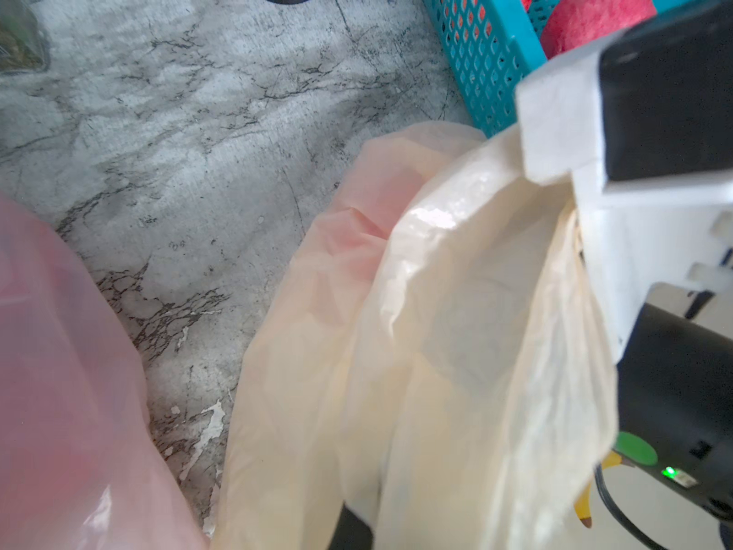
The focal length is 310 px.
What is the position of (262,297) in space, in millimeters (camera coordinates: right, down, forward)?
(-71, 15, 212)

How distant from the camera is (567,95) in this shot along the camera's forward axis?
64 millimetres

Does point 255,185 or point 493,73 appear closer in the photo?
point 493,73

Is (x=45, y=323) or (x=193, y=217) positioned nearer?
(x=45, y=323)

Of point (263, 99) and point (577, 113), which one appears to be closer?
point (577, 113)

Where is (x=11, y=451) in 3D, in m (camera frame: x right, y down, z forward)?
(-0.122, 0.057, 0.107)

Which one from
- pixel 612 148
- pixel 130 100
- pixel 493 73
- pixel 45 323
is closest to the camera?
pixel 612 148

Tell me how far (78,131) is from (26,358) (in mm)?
163

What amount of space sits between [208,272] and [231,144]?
0.291ft

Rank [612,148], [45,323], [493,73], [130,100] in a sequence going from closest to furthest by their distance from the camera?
[612,148] < [45,323] < [493,73] < [130,100]

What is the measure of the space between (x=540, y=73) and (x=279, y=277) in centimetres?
18.2

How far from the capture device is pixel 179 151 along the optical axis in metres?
0.219

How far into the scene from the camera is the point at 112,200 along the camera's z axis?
208mm

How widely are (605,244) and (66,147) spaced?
0.298m

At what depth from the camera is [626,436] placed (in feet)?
0.336

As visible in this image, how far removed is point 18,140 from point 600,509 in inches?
18.54

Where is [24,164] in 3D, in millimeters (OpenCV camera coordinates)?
(-222, -67, 204)

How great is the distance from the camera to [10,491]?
4.07 inches

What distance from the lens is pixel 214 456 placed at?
0.639ft

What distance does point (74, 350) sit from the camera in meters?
0.137

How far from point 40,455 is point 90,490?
2.2cm

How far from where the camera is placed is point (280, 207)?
22.3 cm

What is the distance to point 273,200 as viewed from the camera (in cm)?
22.3
